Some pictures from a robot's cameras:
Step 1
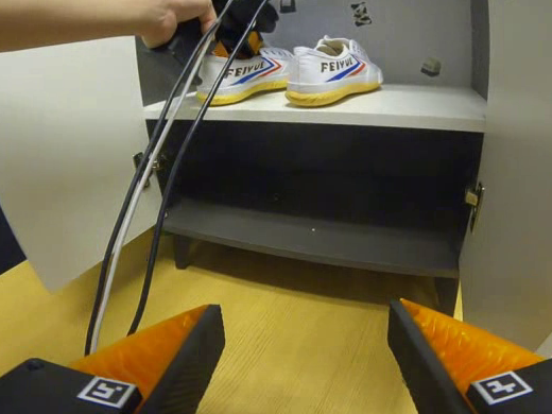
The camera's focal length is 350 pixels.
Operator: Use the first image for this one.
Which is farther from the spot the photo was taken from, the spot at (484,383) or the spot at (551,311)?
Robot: The spot at (551,311)
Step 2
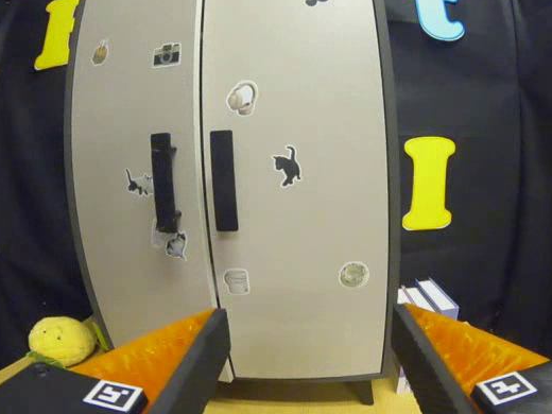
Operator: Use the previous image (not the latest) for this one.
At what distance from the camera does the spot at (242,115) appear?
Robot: 39.0 cm
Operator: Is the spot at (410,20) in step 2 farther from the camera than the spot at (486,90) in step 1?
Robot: Yes
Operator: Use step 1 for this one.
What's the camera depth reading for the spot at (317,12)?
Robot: 52.1 cm
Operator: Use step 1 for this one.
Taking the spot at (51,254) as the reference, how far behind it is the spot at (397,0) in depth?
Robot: 9.4 cm
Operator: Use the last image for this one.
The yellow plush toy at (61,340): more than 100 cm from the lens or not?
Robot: No
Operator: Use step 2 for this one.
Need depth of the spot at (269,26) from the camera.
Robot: 41.8 cm
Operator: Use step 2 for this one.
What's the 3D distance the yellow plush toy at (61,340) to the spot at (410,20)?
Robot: 140.5 cm
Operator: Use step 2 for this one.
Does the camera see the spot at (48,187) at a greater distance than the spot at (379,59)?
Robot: Yes
